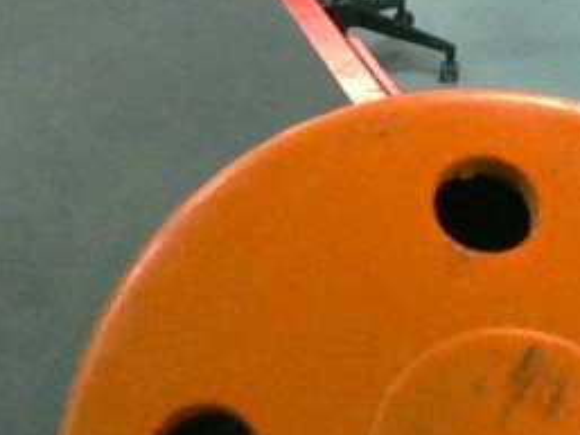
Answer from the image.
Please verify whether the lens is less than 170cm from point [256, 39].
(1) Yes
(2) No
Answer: 1
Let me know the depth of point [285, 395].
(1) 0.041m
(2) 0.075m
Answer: 2
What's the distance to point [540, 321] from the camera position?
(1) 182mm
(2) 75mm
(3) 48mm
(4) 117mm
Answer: 2
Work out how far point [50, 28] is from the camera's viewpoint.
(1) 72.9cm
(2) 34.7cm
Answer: 1
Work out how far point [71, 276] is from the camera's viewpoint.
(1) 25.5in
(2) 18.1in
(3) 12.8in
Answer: 2
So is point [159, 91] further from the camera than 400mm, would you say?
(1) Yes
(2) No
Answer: 1
